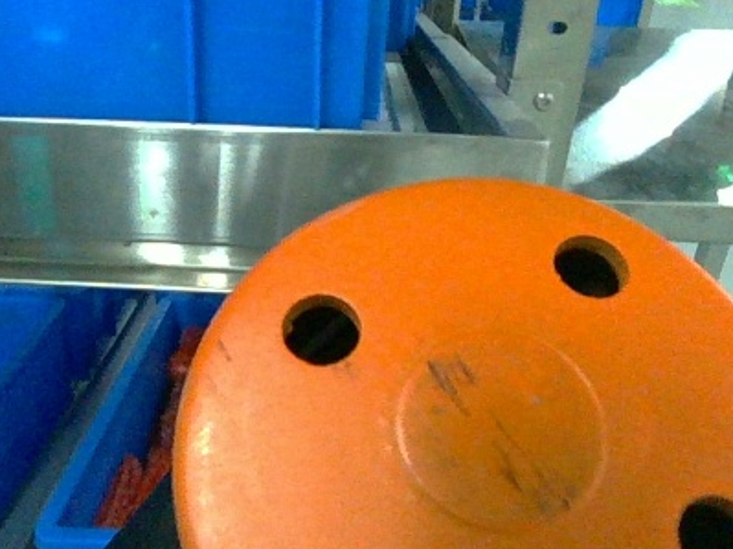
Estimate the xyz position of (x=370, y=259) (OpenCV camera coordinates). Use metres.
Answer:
(0.000, -0.002, 0.081)

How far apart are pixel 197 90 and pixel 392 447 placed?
1.127ft

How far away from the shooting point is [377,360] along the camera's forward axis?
0.075 metres

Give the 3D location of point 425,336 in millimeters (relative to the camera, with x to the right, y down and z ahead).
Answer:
(6, 6, 76)

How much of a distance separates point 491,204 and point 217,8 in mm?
319

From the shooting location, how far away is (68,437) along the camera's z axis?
0.983 m

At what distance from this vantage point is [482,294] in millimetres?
78

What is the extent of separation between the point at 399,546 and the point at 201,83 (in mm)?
351

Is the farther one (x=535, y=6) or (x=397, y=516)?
(x=535, y=6)

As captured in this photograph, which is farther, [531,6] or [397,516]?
[531,6]

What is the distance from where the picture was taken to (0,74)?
37.8cm

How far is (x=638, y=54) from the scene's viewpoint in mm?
1038

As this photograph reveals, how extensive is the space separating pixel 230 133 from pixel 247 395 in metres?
0.321

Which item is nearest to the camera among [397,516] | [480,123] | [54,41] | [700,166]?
[397,516]

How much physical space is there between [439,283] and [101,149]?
13.36 inches

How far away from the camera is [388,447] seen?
7.0 centimetres

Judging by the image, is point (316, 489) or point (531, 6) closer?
point (316, 489)

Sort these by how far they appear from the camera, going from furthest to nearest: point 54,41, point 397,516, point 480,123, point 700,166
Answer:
point 700,166, point 480,123, point 54,41, point 397,516

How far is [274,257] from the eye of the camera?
8.3 centimetres

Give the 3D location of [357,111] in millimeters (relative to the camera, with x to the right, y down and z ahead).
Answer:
(-5, -88, 394)

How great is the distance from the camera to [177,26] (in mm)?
367

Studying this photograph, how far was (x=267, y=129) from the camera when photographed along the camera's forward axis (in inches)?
14.86
